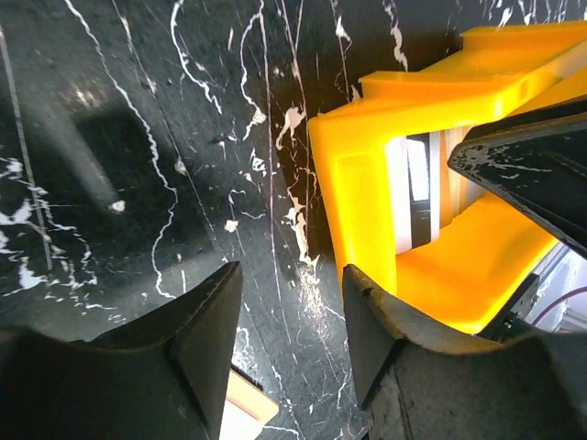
Point (395, 148) — depth? Round it.
It's roughly 0.18 m from the lens.
So how much further back is point (249, 276) than point (384, 185), then? Round it.
That's about 0.03 m.
Give me the range from the camera to point (241, 134). Round it.
About 0.15 m.
From the camera, how far is point (296, 212)? Round it.
0.18 m from the camera.
What is the Euclidean distance between point (395, 148) and point (296, 212)? Round it.
Roughly 0.06 m.
Looking at this photo, what's the depth of point (339, 43)? Round it.
Depth: 0.17 m.
What distance is point (326, 53) from the camera at? Round it.
The depth is 0.16 m.
